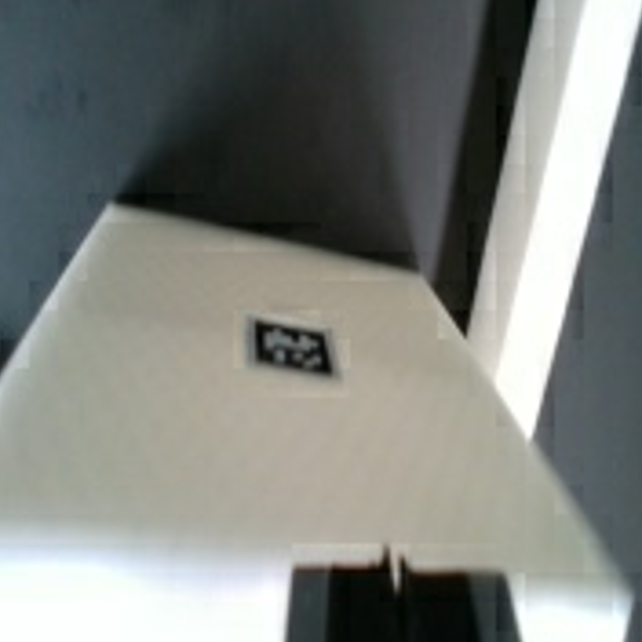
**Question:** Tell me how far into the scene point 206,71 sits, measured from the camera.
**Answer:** That's 20.3 centimeters.

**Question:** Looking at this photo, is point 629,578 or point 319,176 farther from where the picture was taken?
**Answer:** Point 629,578 is further away.

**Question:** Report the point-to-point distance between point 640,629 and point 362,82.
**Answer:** About 23.6 centimeters.

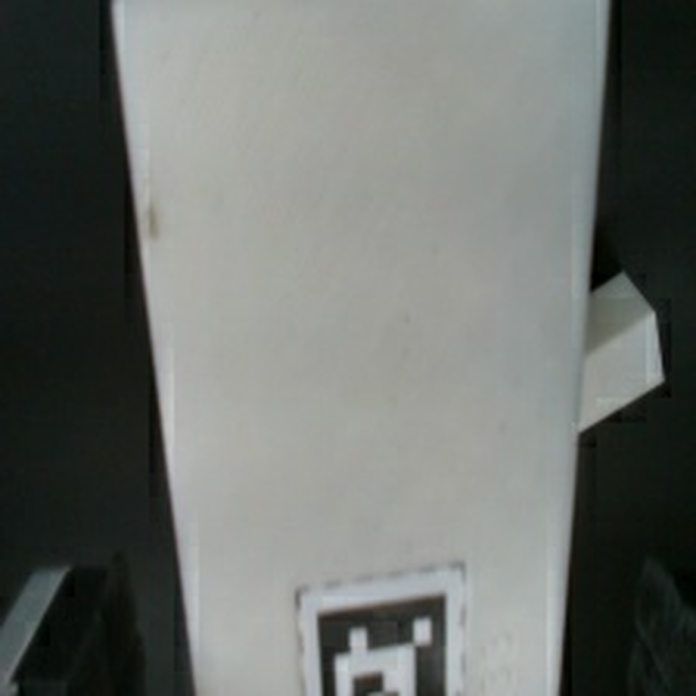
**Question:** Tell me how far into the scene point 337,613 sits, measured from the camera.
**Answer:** That's 7.8 centimeters.

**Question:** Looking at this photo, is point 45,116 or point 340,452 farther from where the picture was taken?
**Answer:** Point 45,116 is further away.

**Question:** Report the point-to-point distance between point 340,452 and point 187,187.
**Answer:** About 2.9 centimeters.

